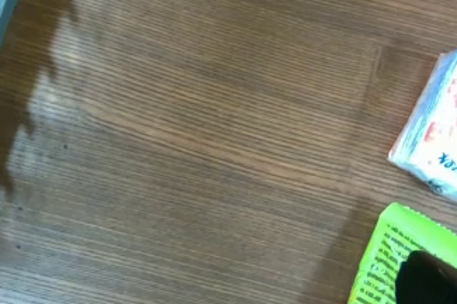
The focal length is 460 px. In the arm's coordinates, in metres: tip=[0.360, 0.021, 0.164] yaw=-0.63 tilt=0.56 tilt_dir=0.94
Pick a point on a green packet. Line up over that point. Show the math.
Green packet: at (407, 232)
Going straight down, the gripper lands at: (169, 203)
Offset right in the image ≈ 0.131 m
Offset up in the image ≈ -0.013 m
Image right, in the arm's axes = (cos(yaw), sin(yaw)) = (cos(-0.63), sin(-0.63)) = (0.808, -0.589)
Image up, in the arm's axes = (-sin(yaw), cos(yaw)) = (0.589, 0.808)
Move = offset right × image right + offset up × image up = 0.131 × (0.808, -0.589) + (-0.013) × (0.589, 0.808) = (0.098, -0.088) m
Target = tip + move = (0.360, 0.021) + (0.098, -0.088) = (0.458, -0.067) m
Distance to move = √(0.098² + (-0.088)²) = 0.132 m
Lined up before moving (within 0.02 m)? 0.132 ≥ 0.02, so no
